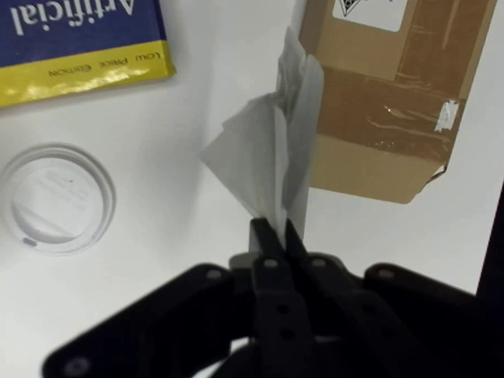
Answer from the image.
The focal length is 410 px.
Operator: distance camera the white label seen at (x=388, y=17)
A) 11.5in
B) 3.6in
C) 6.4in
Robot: A
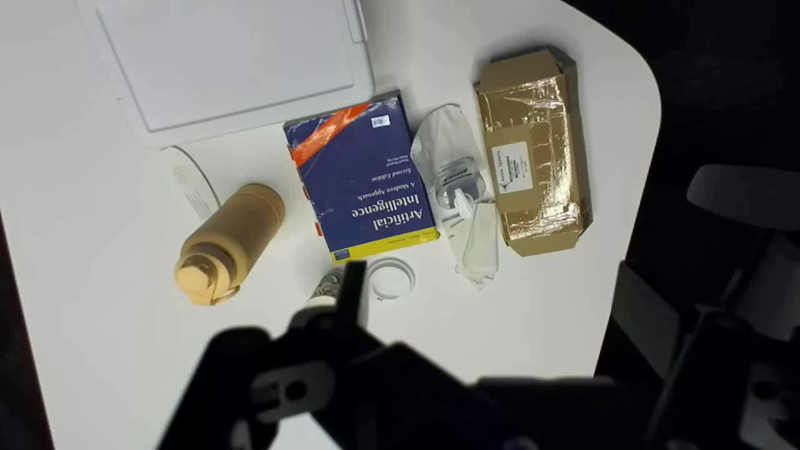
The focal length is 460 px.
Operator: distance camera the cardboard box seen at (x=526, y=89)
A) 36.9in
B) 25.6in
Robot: B
